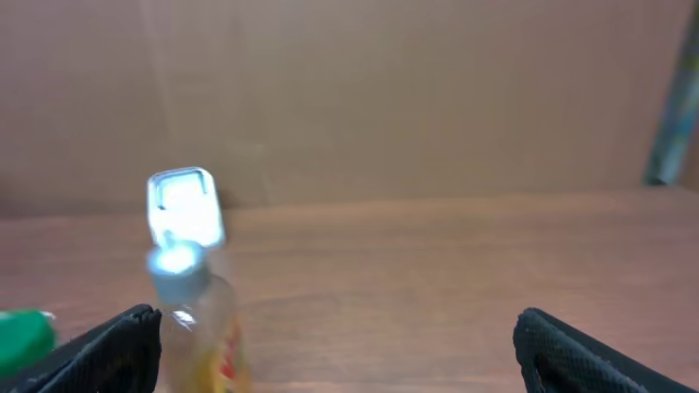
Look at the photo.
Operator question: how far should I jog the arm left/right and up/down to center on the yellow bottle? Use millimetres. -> 84 left and 101 down
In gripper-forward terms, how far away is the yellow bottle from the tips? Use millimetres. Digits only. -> 74
